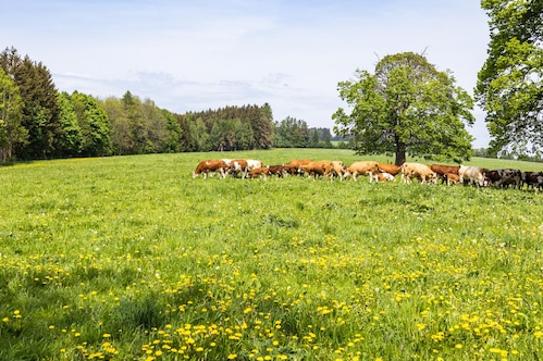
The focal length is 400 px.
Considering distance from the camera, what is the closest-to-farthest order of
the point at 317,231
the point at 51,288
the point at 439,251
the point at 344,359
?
1. the point at 344,359
2. the point at 51,288
3. the point at 439,251
4. the point at 317,231

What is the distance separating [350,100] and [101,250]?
114 feet

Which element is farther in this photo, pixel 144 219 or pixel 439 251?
pixel 144 219

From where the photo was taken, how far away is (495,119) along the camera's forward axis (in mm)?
25425

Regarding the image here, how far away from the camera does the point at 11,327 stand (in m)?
5.12

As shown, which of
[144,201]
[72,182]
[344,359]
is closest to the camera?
[344,359]

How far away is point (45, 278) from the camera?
717cm

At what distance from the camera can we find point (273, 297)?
6521 mm

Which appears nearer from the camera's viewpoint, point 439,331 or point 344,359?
point 344,359

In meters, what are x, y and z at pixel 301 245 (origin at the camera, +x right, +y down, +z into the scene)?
(0.78, 1.66, 10.34)

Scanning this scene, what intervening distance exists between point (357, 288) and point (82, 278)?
197 inches

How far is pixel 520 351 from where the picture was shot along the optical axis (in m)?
4.64

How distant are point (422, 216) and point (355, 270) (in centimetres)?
720

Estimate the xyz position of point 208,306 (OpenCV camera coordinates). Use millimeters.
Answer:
(-946, 1878, 5977)

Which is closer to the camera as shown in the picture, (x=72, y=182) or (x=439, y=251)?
(x=439, y=251)

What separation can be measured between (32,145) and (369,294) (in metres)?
84.6

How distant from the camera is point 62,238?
34.4 ft

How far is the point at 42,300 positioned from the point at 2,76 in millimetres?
72691

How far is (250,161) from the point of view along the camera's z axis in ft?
109

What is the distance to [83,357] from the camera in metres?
4.31

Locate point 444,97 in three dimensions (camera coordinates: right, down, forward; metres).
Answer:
(16.53, -7.97, 38.70)

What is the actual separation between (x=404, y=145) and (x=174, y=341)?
3733 cm

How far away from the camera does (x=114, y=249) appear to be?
947 cm
